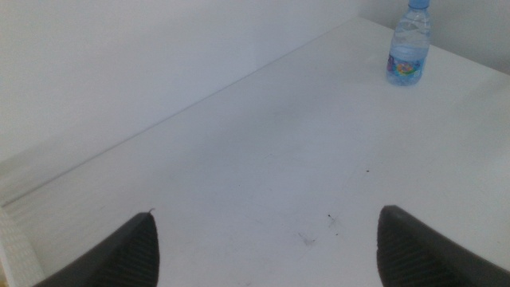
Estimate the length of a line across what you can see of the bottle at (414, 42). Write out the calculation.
Actual size ≈ 6.1 cm
Edges: (392, 39), (428, 45)
Size in the image = √((428 - 392)² + (45 - 39)²) = 36 px
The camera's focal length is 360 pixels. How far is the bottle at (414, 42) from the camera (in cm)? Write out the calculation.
Distance = focal length × actual size / size in the image = 360 × 6.1 / 36 = 61.0 cm
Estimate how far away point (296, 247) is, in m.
0.480
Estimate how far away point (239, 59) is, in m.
0.724
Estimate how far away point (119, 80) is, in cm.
59.1
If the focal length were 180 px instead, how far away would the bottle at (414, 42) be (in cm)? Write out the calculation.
Distance = focal length × actual size / size in the image = 180 × 6.1 / 36 = 30.5 cm
